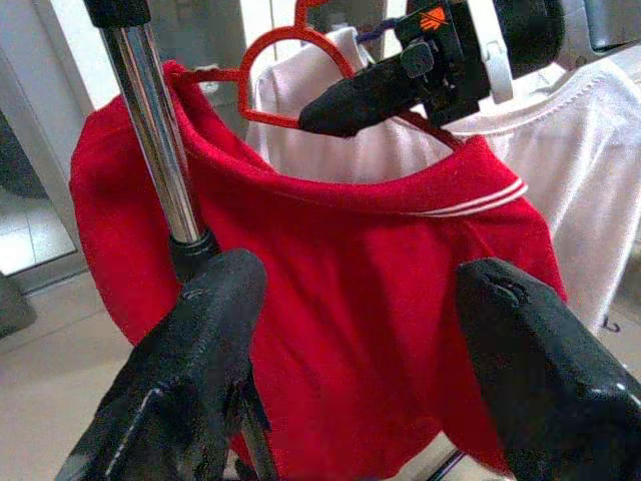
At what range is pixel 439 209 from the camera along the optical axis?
0.265 meters

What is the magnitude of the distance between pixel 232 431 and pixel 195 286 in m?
0.029

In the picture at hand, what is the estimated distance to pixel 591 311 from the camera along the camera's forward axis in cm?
41.3

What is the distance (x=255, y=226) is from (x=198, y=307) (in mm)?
239

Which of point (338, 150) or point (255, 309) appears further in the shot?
point (338, 150)

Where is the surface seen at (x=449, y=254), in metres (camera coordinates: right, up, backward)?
(0.091, -0.009, -0.301)

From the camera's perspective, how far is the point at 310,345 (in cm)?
36.3

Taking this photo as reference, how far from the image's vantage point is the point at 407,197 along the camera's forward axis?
0.835ft

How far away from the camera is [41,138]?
972mm

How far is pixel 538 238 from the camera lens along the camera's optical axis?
0.271 meters

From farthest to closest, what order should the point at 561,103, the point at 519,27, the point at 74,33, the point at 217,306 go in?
1. the point at 74,33
2. the point at 561,103
3. the point at 519,27
4. the point at 217,306

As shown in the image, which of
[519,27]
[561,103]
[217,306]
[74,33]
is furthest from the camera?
[74,33]

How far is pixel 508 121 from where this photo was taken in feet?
1.181

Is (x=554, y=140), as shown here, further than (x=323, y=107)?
Yes

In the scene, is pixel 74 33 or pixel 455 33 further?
pixel 74 33

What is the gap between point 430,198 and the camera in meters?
0.257

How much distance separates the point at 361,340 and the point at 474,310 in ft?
0.901

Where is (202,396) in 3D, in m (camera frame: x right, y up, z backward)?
(-0.019, -0.024, -0.063)

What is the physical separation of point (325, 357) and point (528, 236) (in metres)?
0.198

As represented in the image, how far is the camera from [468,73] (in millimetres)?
197

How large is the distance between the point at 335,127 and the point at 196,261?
4.48 inches

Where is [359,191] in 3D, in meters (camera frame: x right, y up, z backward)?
(0.021, 0.031, -0.253)

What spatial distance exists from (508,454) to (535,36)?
0.617ft
